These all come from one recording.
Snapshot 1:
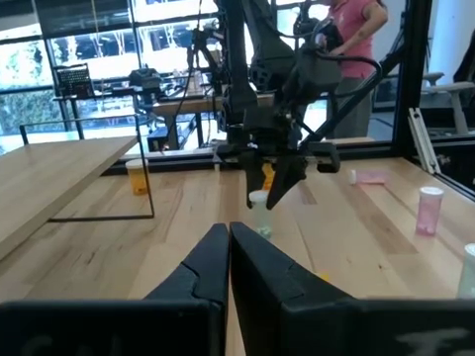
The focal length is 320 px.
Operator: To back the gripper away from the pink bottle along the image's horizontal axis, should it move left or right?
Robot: left
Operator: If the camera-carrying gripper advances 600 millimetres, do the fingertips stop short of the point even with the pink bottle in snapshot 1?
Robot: no
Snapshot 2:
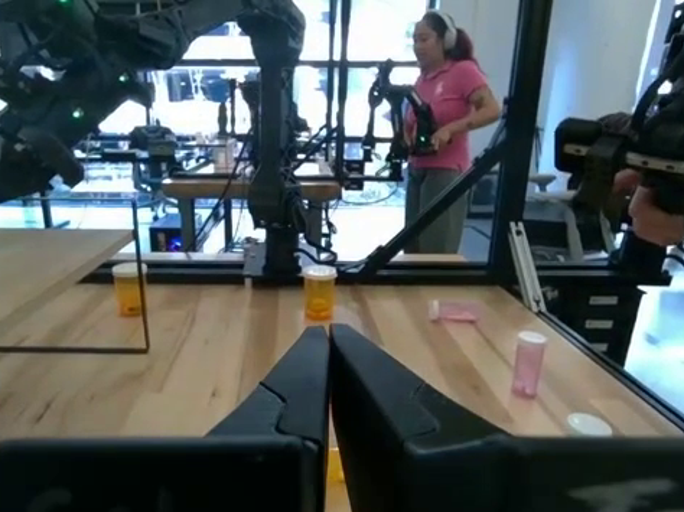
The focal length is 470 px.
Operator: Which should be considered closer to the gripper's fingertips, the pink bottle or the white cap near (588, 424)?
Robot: the white cap
